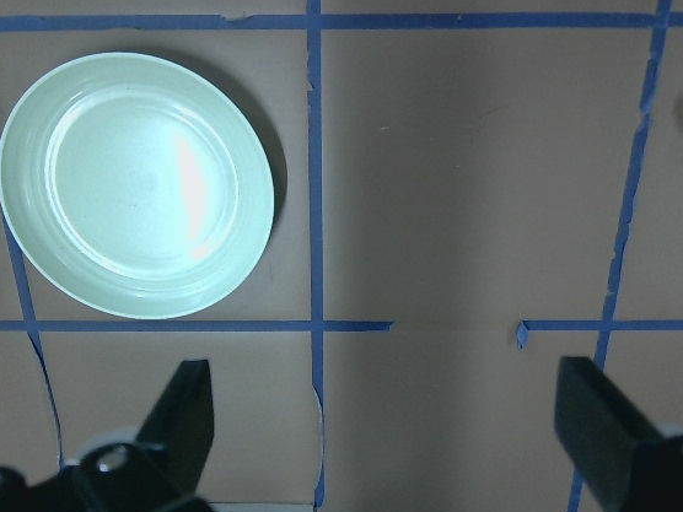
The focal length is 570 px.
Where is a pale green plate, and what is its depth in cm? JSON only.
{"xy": [136, 186], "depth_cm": 42.8}
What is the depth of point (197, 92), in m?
0.39
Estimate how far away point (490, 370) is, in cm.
48.9
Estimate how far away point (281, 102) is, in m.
0.41
